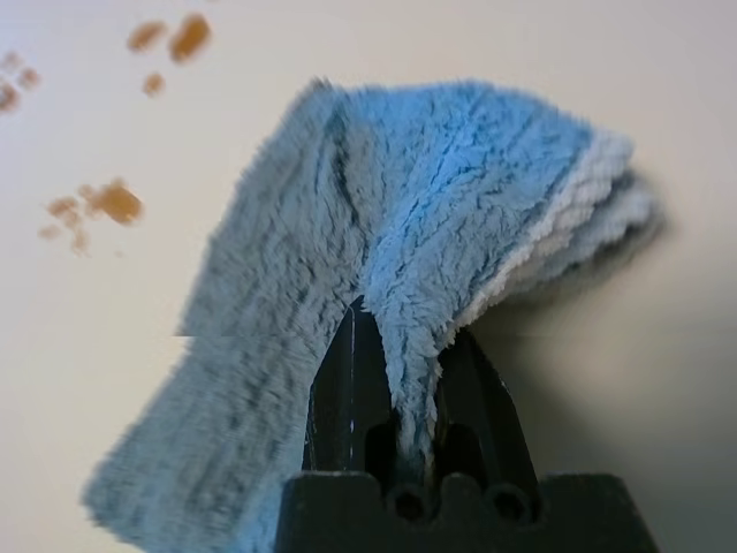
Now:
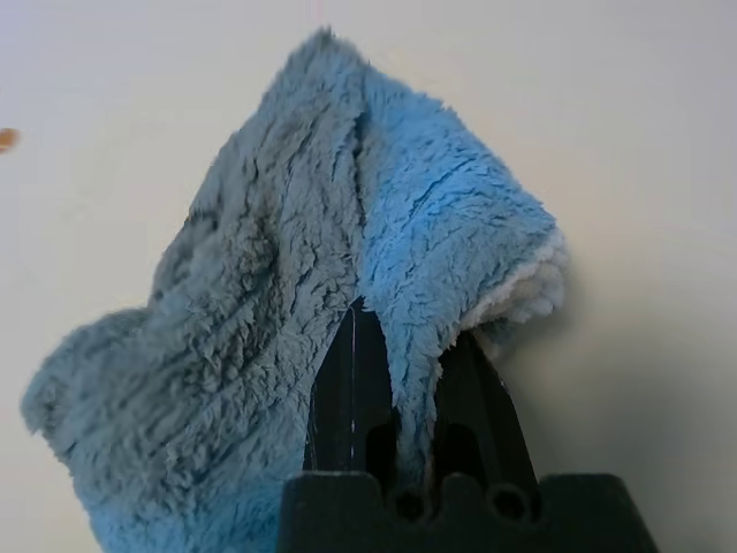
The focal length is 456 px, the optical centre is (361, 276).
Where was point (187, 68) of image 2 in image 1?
out of view
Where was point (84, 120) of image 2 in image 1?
[89, 40]
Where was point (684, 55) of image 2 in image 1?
out of view
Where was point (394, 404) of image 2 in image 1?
on the gripper
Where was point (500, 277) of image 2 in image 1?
moved
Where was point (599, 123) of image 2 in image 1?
out of view
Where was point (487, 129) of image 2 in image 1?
out of view
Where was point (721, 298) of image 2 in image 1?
out of view
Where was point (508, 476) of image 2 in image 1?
on the gripper
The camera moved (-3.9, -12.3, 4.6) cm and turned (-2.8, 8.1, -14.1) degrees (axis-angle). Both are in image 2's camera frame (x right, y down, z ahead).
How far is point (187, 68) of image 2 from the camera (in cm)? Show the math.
Same point in image 1: out of view, so can't triangulate
Depth ≈ 18.9 cm
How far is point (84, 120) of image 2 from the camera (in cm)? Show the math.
Same point in image 1: (89, 40)
Lens distortion: small
Corrected for the turn = (89, 40) rotated by (2.8, -8.1, 14.1) degrees = (63, -89)
Shift in y = -89 - 120 = -209 px
Pixels from centre = -89 - 276 = -365 px
Depth = (focal length × move down - pixels from centre × move ahead) / shift = (456 × (-12.3) - (-365) × 4.6) / (-209) = (-5608.8 - (-1679)) / (-209) = -3929.8 / (-209) = 18.8 cm
